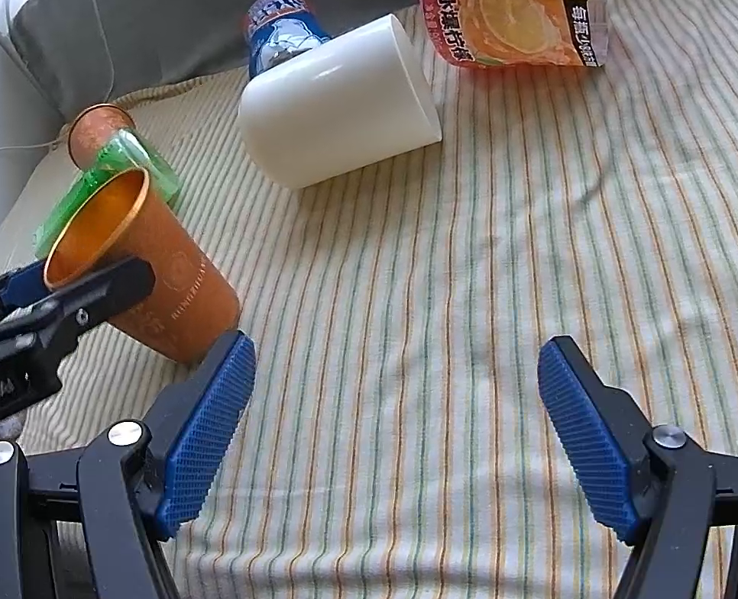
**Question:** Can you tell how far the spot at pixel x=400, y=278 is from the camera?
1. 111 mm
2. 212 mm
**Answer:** 2

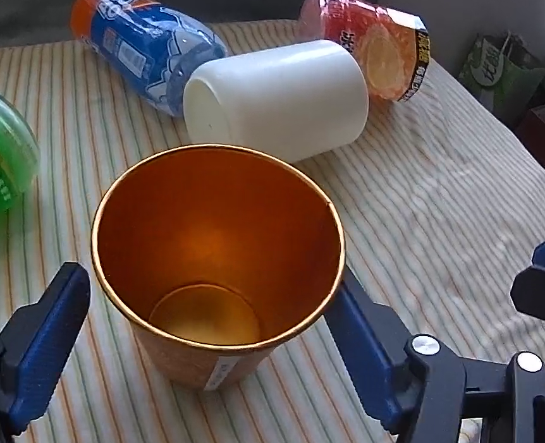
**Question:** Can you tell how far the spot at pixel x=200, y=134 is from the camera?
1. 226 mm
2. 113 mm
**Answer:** 1

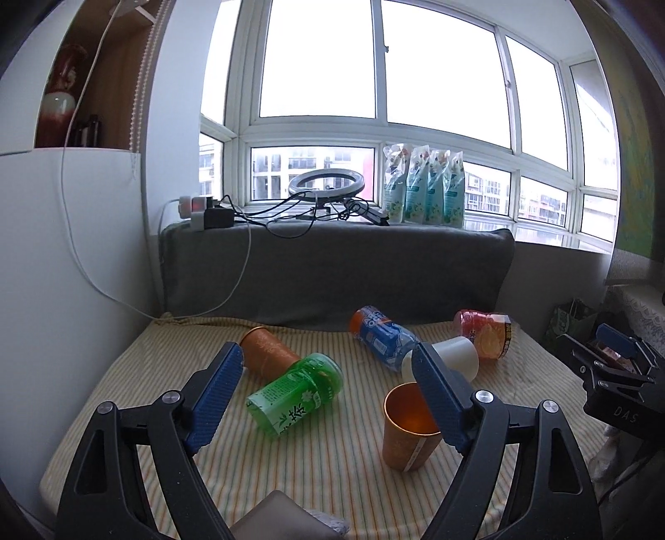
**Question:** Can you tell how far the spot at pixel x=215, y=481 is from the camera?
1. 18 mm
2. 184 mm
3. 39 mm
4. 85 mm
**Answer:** 2

